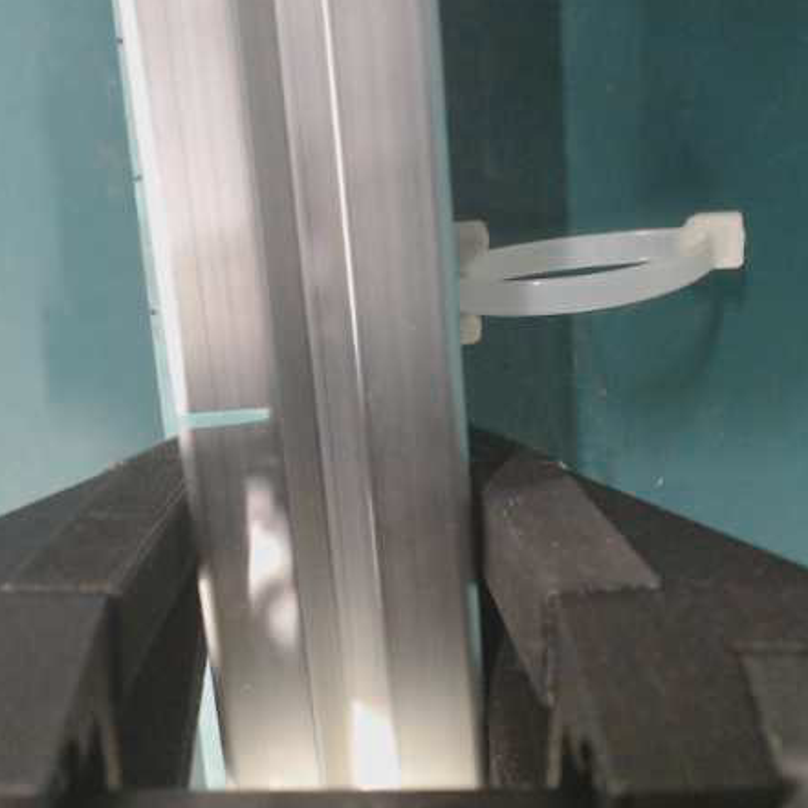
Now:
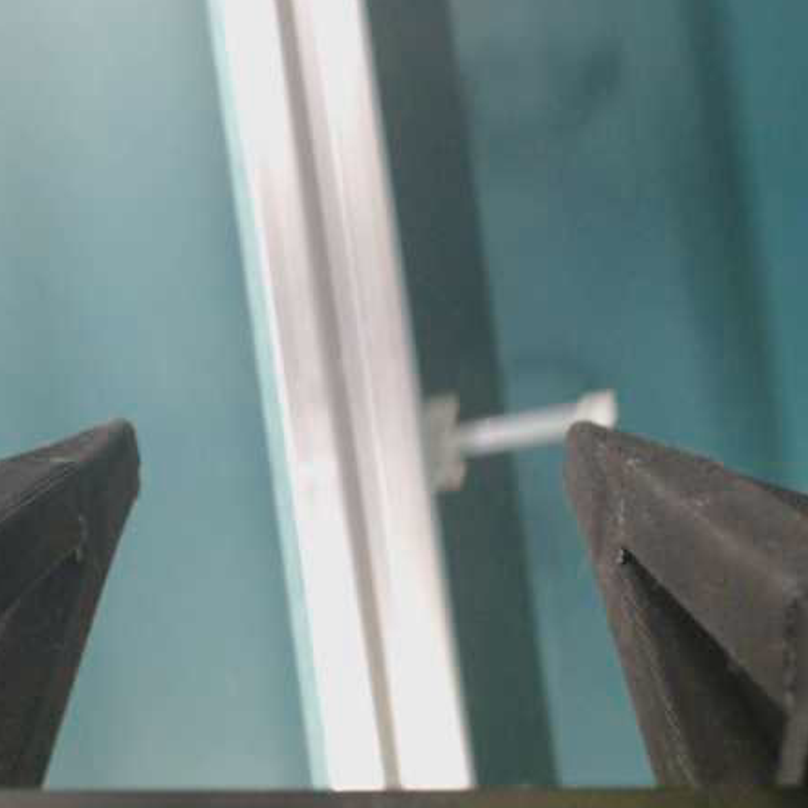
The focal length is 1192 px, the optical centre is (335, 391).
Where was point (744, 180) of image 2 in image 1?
out of view
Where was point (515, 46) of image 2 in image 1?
out of view
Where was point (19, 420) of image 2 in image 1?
out of view
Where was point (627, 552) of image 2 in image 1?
on the gripper
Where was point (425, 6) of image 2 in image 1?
out of view
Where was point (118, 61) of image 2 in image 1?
out of view
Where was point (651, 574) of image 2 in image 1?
on the gripper
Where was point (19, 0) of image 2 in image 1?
out of view
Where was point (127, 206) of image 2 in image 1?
out of view
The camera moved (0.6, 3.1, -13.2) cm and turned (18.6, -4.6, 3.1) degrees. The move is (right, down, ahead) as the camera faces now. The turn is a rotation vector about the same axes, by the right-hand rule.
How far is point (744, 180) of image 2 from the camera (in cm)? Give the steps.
Same point in image 1: out of view, so can't triangulate
Depth: about 29.2 cm
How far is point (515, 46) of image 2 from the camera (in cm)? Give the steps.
Same point in image 1: out of view, so can't triangulate
Depth: about 29.4 cm
